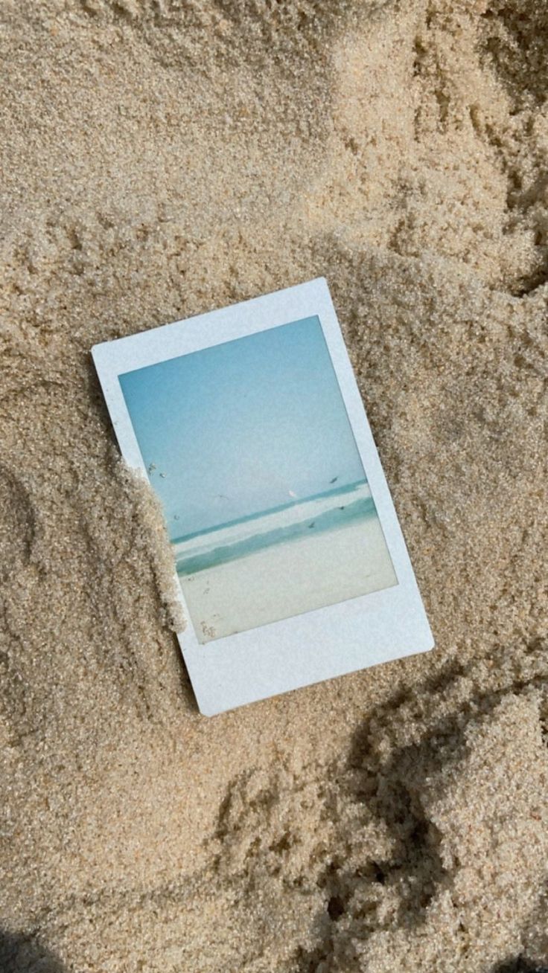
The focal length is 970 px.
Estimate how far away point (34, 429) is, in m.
0.220
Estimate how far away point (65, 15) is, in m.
0.222
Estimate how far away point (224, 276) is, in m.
0.222
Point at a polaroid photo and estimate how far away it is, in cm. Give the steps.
Position in the image: (265, 495)
Edge pixels: (209, 313), (323, 678)
Size in the image = √((323 − 209)² + (678 − 313)²) = 382 px
Physical size ≈ 8.6 cm
Distance = focal length × physical size ÷ size in the image = 970 × 8.6 ÷ 382 = 21.8 cm
